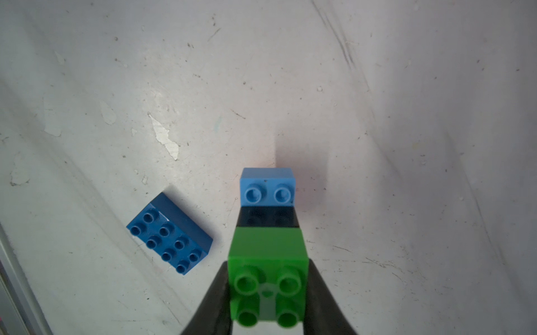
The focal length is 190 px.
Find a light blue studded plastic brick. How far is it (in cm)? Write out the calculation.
Pixel: (267, 185)
Endpoints: (240, 187), (295, 187)
Size in pixels = 295 − 240 = 55 px
Physical size ≈ 3.1 cm
Depth = focal length × physical size / size in pixels = 190 × 3.1 / 55 = 10.7 cm
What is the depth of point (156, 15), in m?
0.13
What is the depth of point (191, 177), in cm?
16.5
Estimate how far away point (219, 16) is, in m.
0.13
